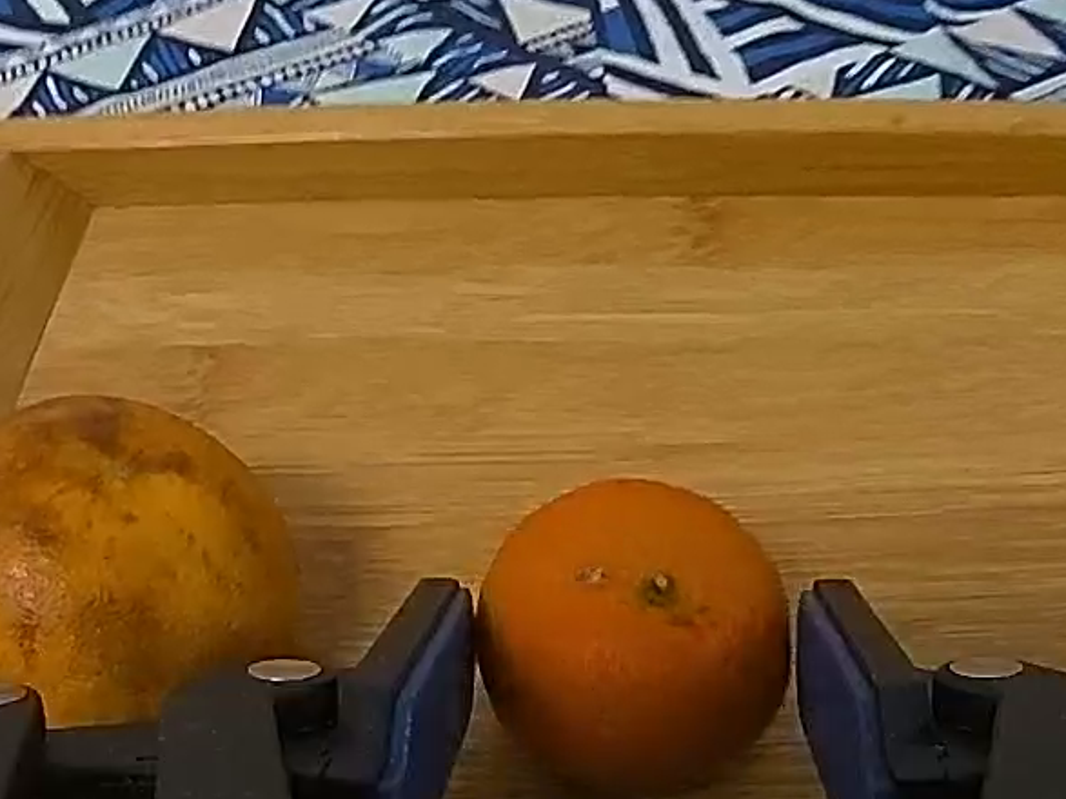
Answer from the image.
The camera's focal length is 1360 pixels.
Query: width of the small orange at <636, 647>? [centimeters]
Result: about 3.5 cm
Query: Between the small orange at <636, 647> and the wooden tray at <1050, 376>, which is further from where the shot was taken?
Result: the wooden tray
